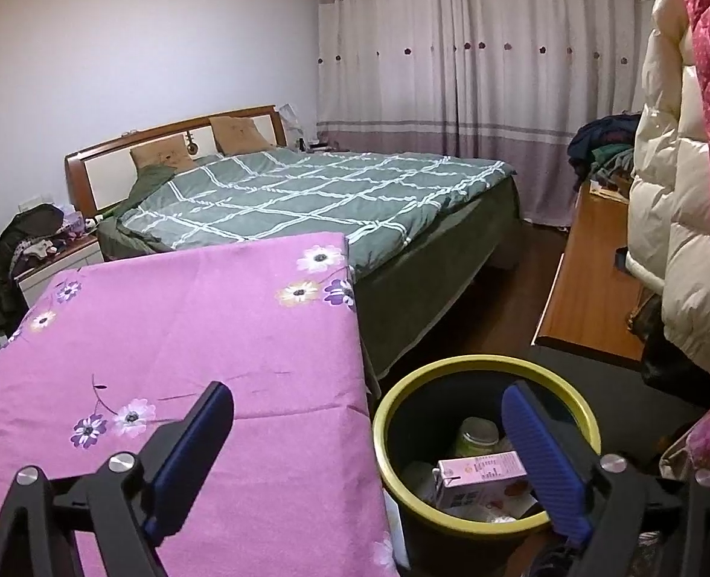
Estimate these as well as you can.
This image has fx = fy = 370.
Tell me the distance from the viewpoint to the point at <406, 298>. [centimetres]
Somewhere near 113.8 centimetres.

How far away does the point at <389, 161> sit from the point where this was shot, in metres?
About 2.299 metres.

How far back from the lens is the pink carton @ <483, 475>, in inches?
The pink carton @ <483, 475> sits about 13.2 inches away.

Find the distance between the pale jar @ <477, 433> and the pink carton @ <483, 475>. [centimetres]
8.8 centimetres

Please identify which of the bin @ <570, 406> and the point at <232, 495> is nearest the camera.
the point at <232, 495>

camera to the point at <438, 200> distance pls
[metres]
That's 1.390 metres.

